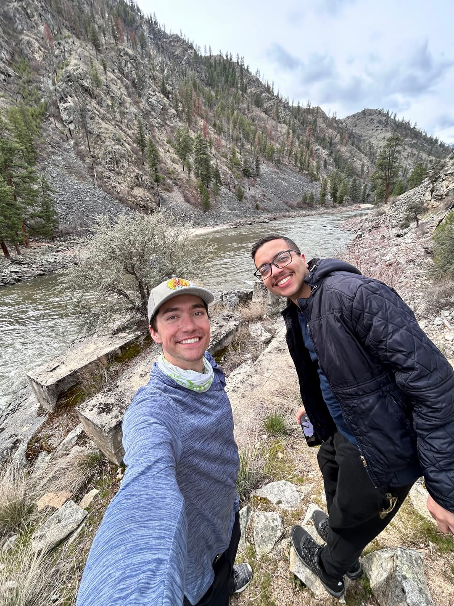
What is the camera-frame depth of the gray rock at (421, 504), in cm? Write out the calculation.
Opposite edges: (418, 482), (428, 521)
True span across the view ~ 30.3 cm
Apparent span = sqrt((428 - 418)**2 + (521 - 482)**2) = 40 px
Focal length ~ 240 px
Depth = focal length * true span / apparent span = 240 * 30.3 / 40 = 181.8 cm
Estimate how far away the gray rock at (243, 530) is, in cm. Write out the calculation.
Opposite edges: (247, 505), (241, 552)
True span across the view ~ 38.3 cm
Apparent span = sqrt((247 - 241)**2 + (552 - 505)**2) = 47 px
Depth = focal length * true span / apparent span = 240 * 38.3 / 47 = 195.6 cm
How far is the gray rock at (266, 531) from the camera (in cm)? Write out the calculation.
Opposite edges: (259, 511), (259, 557)
True span across the view ~ 35.0 cm
Apparent span = 557 - 511 = 46 px
Depth = focal length * true span / apparent span = 240 * 35.0 / 46 = 182.6 cm
